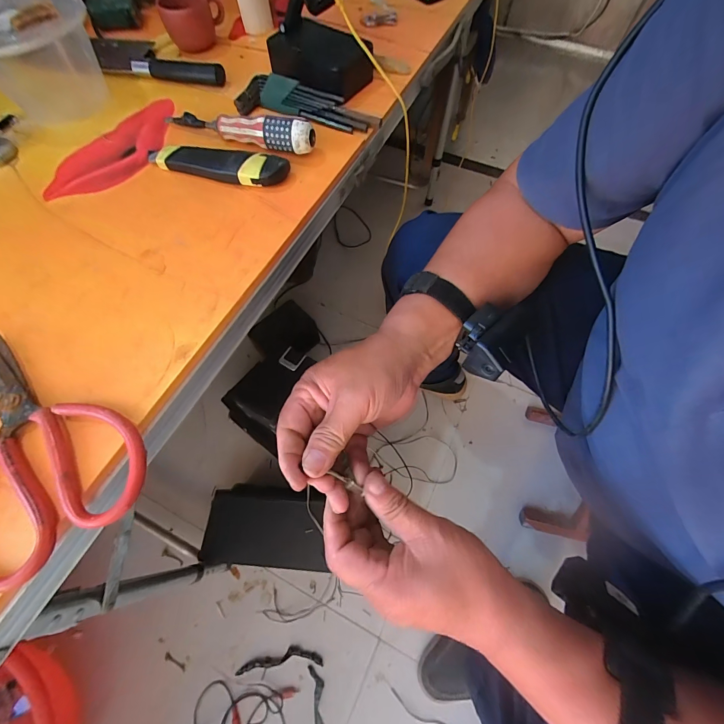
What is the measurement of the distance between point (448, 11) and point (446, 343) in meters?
0.60

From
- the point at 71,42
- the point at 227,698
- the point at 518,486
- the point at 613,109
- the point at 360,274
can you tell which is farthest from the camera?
the point at 360,274

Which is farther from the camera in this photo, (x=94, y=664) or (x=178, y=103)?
(x=94, y=664)

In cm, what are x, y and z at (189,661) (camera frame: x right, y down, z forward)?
(-31.2, 54.2, 59.5)

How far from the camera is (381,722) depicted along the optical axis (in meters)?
0.56

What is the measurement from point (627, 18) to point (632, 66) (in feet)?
5.59

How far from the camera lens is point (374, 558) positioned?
0.22 metres

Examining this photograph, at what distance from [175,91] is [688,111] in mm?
528

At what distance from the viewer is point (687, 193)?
170 mm

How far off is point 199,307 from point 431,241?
24.6 cm

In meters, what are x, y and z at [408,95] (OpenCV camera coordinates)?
(0.063, -0.363, 0.448)

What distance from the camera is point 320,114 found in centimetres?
39.4

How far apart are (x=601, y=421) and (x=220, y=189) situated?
42.1cm

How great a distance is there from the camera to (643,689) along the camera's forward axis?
18.8cm

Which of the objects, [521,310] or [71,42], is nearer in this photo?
[521,310]

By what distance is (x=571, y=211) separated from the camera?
0.26 m

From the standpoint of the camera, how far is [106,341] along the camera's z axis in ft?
0.89

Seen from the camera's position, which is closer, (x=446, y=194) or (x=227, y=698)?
(x=227, y=698)

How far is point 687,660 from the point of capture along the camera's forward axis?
224mm

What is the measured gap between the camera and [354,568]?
215 mm

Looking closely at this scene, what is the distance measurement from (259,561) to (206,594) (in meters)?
0.18

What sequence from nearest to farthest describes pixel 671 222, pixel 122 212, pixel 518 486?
pixel 671 222, pixel 122 212, pixel 518 486

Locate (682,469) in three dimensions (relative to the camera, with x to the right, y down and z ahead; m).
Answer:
(0.185, 0.062, 0.190)
